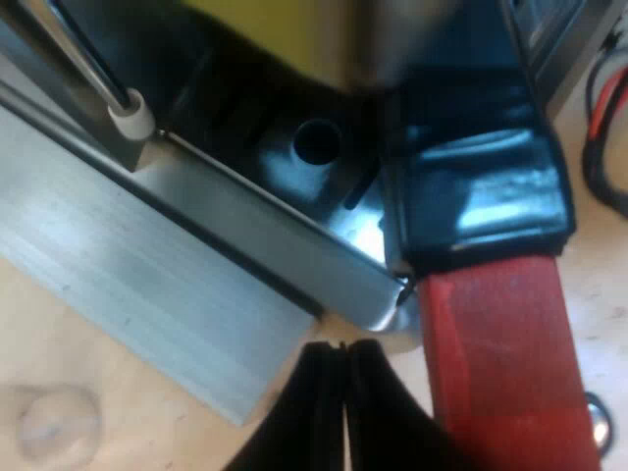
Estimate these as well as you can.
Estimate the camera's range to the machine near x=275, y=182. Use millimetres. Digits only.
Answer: 230
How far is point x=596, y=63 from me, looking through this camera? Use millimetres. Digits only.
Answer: 294
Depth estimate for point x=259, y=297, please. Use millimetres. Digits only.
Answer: 228
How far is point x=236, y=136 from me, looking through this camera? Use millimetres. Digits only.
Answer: 234
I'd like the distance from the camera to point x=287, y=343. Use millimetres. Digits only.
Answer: 224
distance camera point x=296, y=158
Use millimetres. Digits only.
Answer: 232
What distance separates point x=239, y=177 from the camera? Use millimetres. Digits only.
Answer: 231
